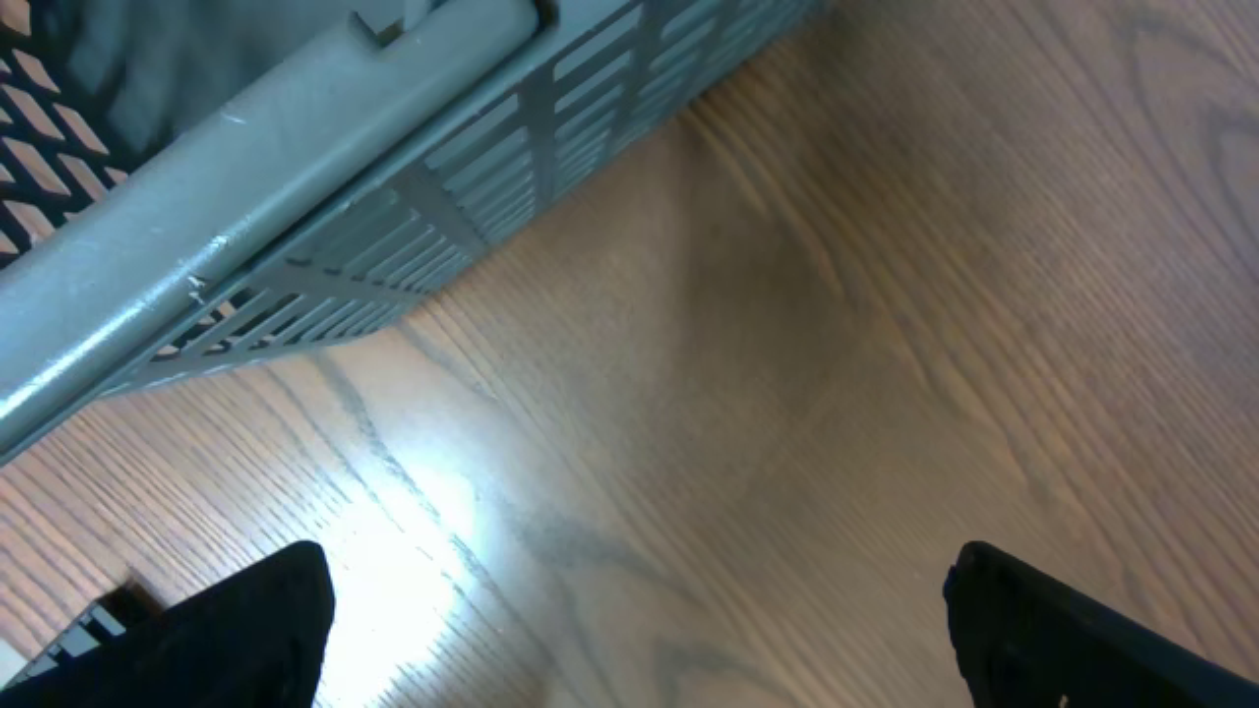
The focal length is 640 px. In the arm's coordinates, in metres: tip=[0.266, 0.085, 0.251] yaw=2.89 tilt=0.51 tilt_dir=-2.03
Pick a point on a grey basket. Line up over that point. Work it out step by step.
Grey basket: at (360, 146)
Where the gripper would land: (578, 434)
Offset right in the image ≈ -0.036 m
Offset up in the image ≈ 0.060 m
Image right, in the arm's axes = (cos(yaw), sin(yaw)) = (cos(2.89), sin(2.89)) = (-0.969, 0.249)
Image up, in the arm's axes = (-sin(yaw), cos(yaw)) = (-0.249, -0.969)
Move = offset right × image right + offset up × image up = -0.036 × (-0.969, 0.249) + 0.060 × (-0.249, -0.969) = (0.020, -0.067) m
New position = tip + move = (0.266, 0.085) + (0.020, -0.067) = (0.286, 0.018) m
Length of the move = √(0.020² + (-0.067)²) = 0.070 m
Already lined up (within 0.02 m)? 0.070 ≥ 0.02, so no
